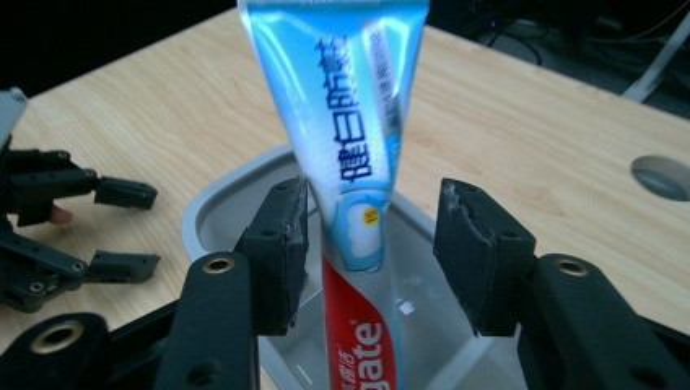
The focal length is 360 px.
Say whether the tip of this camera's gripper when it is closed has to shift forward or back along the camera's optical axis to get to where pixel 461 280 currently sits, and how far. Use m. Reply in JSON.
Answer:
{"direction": "back", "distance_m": 0.024}

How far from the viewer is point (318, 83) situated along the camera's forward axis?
101 mm

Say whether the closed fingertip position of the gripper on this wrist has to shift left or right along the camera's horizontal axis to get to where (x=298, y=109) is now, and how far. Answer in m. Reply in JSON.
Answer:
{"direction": "left", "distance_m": 0.022}

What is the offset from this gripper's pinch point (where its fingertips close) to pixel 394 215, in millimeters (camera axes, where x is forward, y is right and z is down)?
(33, 12, 2)

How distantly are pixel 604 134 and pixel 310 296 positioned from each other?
0.295 metres

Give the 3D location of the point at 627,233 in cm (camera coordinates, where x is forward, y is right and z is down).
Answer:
(25.2, 20.3, 2.8)

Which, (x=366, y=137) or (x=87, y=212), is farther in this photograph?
(x=87, y=212)

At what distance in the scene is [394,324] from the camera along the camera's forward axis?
0.394 feet

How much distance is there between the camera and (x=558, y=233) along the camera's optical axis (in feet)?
0.838

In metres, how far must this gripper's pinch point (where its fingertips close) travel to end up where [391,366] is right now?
0.053

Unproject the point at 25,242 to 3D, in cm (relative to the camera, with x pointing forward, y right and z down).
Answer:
(19.7, -17.9, 2.7)

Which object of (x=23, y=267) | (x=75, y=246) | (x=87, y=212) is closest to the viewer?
(x=23, y=267)

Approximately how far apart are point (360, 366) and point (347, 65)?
96 mm

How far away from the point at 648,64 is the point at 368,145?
185.8 centimetres

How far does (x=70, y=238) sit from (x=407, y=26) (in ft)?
0.981

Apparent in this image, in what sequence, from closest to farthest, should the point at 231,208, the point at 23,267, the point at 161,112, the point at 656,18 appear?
1. the point at 231,208
2. the point at 23,267
3. the point at 161,112
4. the point at 656,18

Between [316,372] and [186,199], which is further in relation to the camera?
[186,199]

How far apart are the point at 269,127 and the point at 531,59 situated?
1.510 meters

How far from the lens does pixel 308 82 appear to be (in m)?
0.101

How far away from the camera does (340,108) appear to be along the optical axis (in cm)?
10.3

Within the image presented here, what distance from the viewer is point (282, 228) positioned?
0.076 m

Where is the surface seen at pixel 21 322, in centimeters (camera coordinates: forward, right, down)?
(23.5, -21.6, 8.6)

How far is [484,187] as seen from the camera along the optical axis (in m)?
0.285

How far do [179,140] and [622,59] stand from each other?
5.847ft

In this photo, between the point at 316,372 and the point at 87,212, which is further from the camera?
the point at 87,212

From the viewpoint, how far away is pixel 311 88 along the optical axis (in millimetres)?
101

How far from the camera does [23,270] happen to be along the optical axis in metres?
0.191
